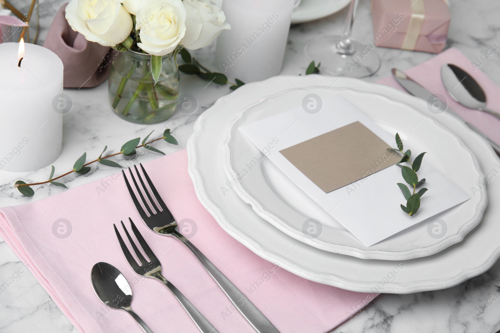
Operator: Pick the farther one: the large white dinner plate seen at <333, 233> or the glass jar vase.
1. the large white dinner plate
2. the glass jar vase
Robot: 2. the glass jar vase
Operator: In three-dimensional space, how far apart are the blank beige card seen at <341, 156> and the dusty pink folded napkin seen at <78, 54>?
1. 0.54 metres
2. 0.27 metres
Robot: 2. 0.27 metres
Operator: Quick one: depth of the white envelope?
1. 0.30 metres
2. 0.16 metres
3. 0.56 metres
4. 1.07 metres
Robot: 3. 0.56 metres
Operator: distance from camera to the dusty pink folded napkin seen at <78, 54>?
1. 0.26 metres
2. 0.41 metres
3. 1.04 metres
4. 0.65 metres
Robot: 4. 0.65 metres
